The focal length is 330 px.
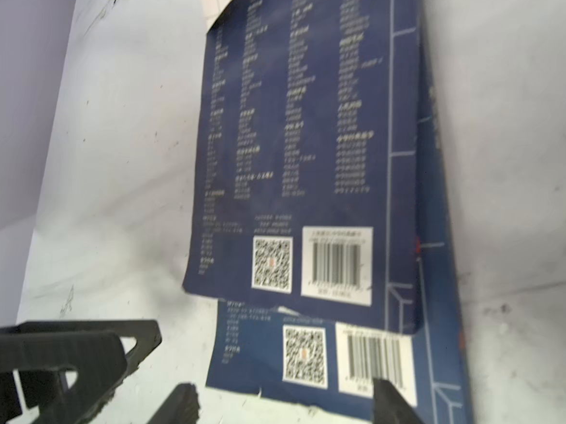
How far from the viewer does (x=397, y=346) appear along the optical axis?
13.7 cm

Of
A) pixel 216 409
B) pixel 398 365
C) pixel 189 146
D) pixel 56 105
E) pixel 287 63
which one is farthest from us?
pixel 56 105

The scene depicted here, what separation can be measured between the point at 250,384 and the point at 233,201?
3.71 inches

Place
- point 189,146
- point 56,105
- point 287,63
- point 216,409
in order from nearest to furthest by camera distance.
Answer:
point 287,63, point 216,409, point 189,146, point 56,105

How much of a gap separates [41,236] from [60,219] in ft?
0.23

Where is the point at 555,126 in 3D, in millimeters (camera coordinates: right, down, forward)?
(98, -29, 119)

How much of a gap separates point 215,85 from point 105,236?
8.15 inches

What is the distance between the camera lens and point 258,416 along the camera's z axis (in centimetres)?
18.7

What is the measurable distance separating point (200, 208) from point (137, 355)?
0.313ft

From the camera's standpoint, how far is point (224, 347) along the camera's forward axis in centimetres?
18.8

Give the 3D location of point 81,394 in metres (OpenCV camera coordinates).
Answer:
(-0.067, 0.057, 0.108)

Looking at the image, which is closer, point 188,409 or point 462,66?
point 188,409

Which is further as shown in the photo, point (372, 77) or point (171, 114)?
point (171, 114)

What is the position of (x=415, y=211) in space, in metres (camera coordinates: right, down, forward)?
(0.053, 0.000, 0.132)

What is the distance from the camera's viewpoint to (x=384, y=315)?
0.438ft

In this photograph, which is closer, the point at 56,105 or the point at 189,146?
the point at 189,146

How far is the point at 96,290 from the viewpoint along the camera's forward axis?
1.070 ft

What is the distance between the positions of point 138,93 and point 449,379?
0.33 metres

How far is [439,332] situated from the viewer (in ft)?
0.42

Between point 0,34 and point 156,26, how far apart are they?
0.32 meters

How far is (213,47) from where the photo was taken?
0.705ft

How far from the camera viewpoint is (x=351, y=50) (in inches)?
5.94

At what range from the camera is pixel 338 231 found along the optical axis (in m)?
0.15
